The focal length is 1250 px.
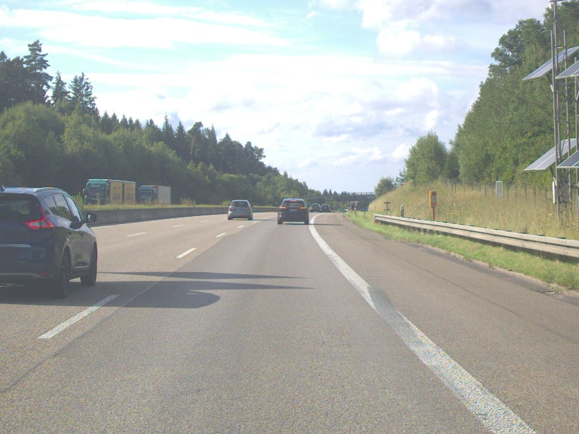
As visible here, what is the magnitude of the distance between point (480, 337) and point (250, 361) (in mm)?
3417

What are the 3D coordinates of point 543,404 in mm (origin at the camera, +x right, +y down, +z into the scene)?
(1912, 1402, 9467)

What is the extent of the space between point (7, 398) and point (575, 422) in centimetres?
418

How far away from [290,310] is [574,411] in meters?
8.16

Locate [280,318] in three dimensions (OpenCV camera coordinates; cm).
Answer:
(-12, 129, 1599)

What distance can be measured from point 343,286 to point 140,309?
568 centimetres

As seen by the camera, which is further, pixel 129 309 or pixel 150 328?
pixel 129 309

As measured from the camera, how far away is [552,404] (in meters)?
9.49

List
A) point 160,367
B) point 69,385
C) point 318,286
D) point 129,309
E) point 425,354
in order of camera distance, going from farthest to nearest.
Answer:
1. point 318,286
2. point 129,309
3. point 425,354
4. point 160,367
5. point 69,385

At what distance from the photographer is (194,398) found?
30.9 ft

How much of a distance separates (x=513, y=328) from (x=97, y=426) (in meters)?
7.69

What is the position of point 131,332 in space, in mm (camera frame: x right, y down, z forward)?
(-1782, 1295, 14075)

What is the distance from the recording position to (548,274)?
76.1 ft

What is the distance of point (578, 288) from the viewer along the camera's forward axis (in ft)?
68.4

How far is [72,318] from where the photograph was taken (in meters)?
15.6

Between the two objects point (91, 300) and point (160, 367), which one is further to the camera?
point (91, 300)

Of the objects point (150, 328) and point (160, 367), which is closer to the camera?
point (160, 367)

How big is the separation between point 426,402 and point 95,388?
2.66 meters

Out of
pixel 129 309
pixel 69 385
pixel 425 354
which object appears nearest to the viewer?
pixel 69 385

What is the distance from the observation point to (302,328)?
575 inches

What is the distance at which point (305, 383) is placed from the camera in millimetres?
10430

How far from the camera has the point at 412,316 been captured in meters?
16.3

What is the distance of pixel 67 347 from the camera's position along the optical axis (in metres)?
12.6
